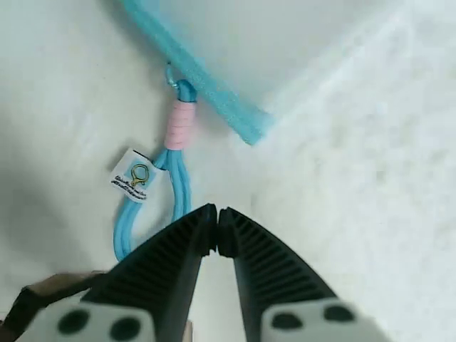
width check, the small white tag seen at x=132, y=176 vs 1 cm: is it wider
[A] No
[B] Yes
B
